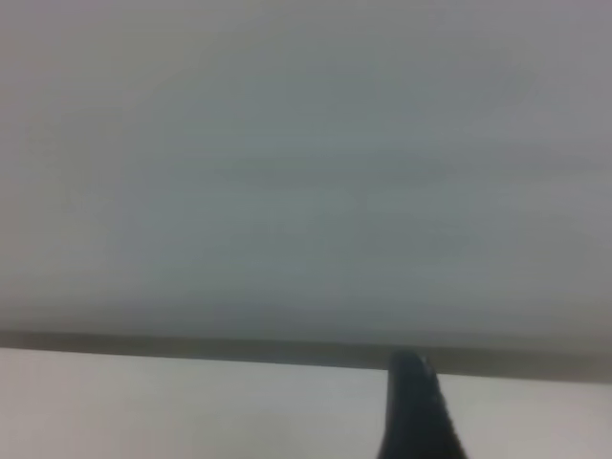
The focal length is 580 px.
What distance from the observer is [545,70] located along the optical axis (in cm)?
42.9

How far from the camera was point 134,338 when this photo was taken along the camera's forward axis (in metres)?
0.814

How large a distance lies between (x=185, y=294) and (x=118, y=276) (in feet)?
0.280

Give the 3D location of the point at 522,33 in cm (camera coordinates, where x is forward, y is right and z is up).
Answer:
(41.1, 15.5, 14.1)

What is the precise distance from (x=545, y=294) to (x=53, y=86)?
20.68 inches

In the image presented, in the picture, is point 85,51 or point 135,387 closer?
point 85,51

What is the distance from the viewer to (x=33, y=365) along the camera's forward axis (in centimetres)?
76.3

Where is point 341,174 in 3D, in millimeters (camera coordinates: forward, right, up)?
(536, 38, 56)

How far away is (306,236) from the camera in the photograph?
0.610 metres

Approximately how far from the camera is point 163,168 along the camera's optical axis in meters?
0.566

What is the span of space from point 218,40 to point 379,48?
0.404ft

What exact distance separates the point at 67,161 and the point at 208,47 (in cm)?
21.3

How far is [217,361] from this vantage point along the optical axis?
71.7cm

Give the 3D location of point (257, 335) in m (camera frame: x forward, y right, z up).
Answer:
(0.770, -0.058, -0.133)

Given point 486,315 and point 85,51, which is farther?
point 486,315

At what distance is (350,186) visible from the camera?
0.546 metres

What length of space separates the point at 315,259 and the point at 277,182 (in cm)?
11.9

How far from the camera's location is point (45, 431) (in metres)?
0.706

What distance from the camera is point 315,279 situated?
0.665 metres

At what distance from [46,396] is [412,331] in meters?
0.463

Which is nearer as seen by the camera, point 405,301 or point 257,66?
point 257,66
